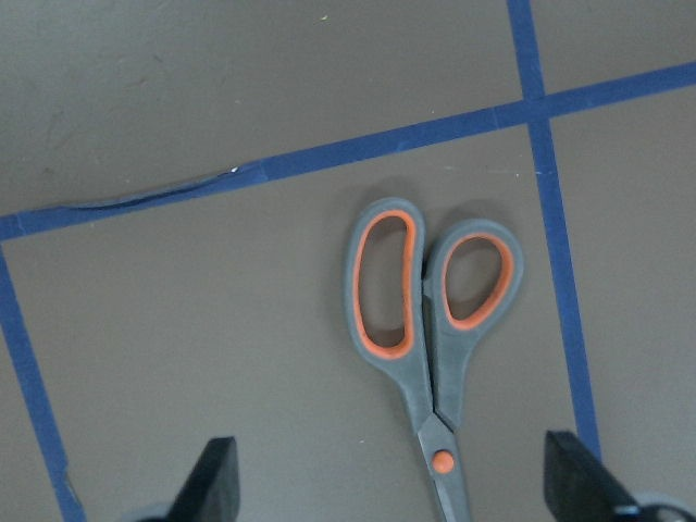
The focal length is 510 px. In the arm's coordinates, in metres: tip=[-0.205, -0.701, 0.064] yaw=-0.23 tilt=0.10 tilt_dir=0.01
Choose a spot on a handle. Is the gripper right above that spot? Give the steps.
Handle: pixel (402, 361)
Where the gripper would land: (363, 379)
Offset right in the picture ≈ 0.016 m
Offset up in the picture ≈ 0.010 m
Picture right, in the arm's axes = (cos(yaw), sin(yaw)) = (cos(-0.23), sin(-0.23)) = (0.974, -0.228)
Picture up, in the arm's axes = (-sin(yaw), cos(yaw)) = (0.228, 0.974)
Move = offset right × picture right + offset up × picture up = 0.016 × (0.974, -0.228) + 0.010 × (0.228, 0.974) = (0.018, 0.006) m
Goal = tip + move = (-0.205, -0.701) + (0.018, 0.006) = (-0.187, -0.695) m
Length of the move = √(0.018² + 0.006²) = 0.019 m
Lined up (within 0.02 m)? 0.019 < 0.02, so yes
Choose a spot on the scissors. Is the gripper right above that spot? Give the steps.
Scissors: pixel (431, 390)
Where the gripper would land: (363, 379)
Offset right in the picture ≈ 0.029 m
Offset up in the picture ≈ -0.005 m
Picture right, in the arm's axes = (cos(yaw), sin(yaw)) = (cos(-0.23), sin(-0.23)) = (0.974, -0.228)
Picture up, in the arm's axes = (-sin(yaw), cos(yaw)) = (0.228, 0.974)
Move = offset right × picture right + offset up × picture up = 0.029 × (0.974, -0.228) + (-0.005) × (0.228, 0.974) = (0.027, -0.011) m
Goal = tip + move = (-0.205, -0.701) + (0.027, -0.011) = (-0.178, -0.712) m
Length of the move = √(0.027² + (-0.011)²) = 0.029 m
Lined up (within 0.02 m)? 0.029 ≥ 0.02, so no
